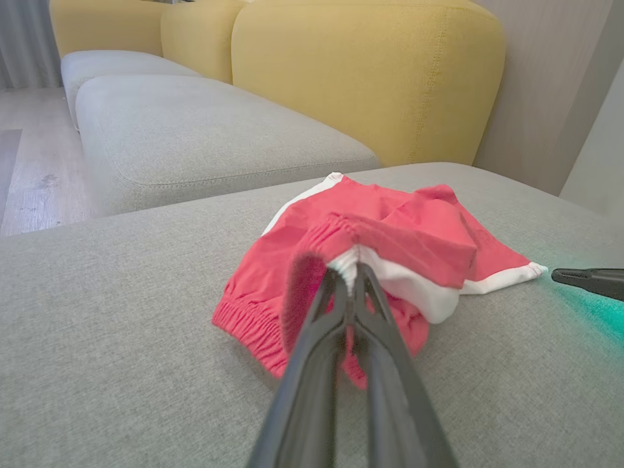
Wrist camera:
Tell me which of pixel 323,131 and pixel 557,251 sits nearer to the lens.
=> pixel 557,251
Tell me which of pixel 157,83 and pixel 39,383 sits nearer to the lens.
=> pixel 39,383
Tell me which of pixel 97,398 and pixel 452,51 sits nearer to the lens.
=> pixel 97,398
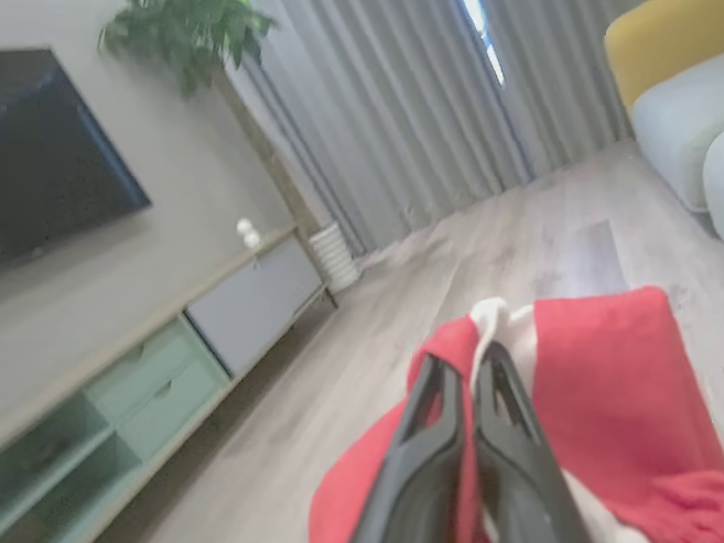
Tell me which of pixel 424,258 and pixel 462,145 sits nearer to the lens.
=> pixel 424,258
Tell me which of pixel 0,138 and the plant at 184,4 sits nearer to the lens.
=> pixel 0,138
Tell me which of pixel 305,219 and pixel 269,327 sits nearer to the lens.
=> pixel 269,327
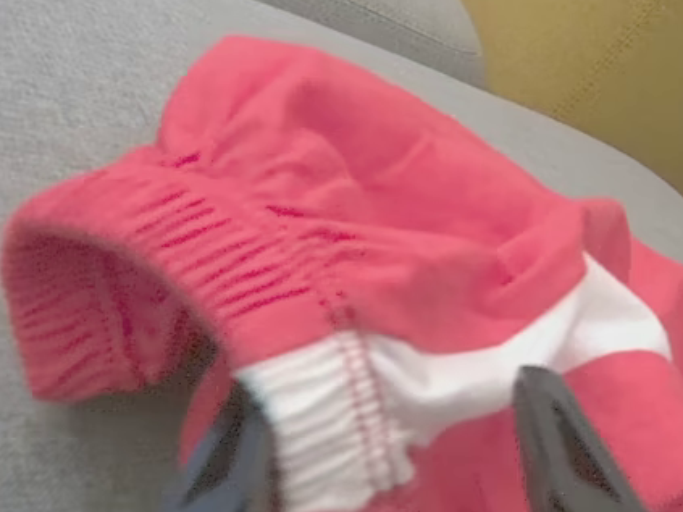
Tell me which of pixel 546,438 and pixel 162,175 sits nearer to the lens.
=> pixel 546,438
Tell me which of pixel 108,451 and the white waistband at 331,411 sits nearer to the lens.
=> the white waistband at 331,411
Tell me which of pixel 582,0 and pixel 343,499 sits nearer to the lens.
=> pixel 343,499
